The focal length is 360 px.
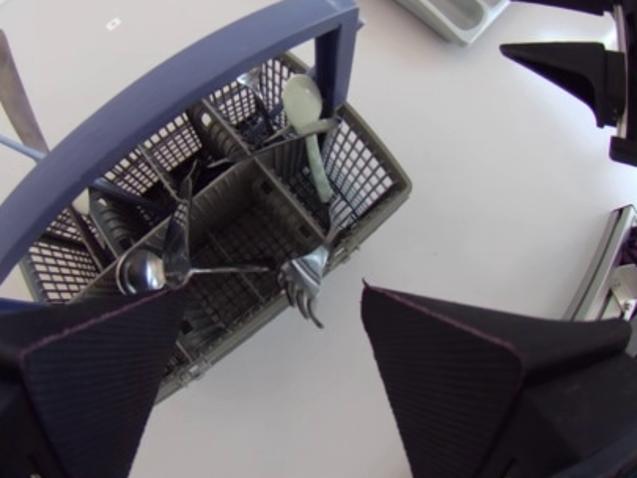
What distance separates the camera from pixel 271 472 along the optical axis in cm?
27.6

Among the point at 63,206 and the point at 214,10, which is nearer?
the point at 63,206

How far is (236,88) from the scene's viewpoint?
23.6 cm

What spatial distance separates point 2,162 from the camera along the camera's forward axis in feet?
0.931

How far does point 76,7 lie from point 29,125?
0.347m

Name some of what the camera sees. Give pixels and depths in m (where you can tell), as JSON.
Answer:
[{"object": "metal fork", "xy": [309, 274]}, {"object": "knife blade", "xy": [13, 90], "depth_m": 0.124}, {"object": "metal spoon", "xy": [142, 272], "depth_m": 0.174}, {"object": "blue handle", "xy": [154, 110], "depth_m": 0.090}]

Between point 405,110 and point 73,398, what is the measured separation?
0.356 metres

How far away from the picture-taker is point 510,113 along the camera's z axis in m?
0.354

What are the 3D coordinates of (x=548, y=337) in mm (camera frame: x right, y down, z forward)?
(40, 18, 51)

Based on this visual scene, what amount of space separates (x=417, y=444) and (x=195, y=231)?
0.634 ft

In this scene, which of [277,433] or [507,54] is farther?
[277,433]

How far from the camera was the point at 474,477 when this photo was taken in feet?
0.179

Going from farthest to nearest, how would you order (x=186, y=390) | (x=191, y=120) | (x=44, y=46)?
1. (x=44, y=46)
2. (x=186, y=390)
3. (x=191, y=120)

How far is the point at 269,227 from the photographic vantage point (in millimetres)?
282

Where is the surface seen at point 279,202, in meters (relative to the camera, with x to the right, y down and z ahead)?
(-0.024, -0.022, 0.216)

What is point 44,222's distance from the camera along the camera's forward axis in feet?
0.280

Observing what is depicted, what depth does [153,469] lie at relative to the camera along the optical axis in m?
0.262

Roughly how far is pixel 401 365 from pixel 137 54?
1.306ft
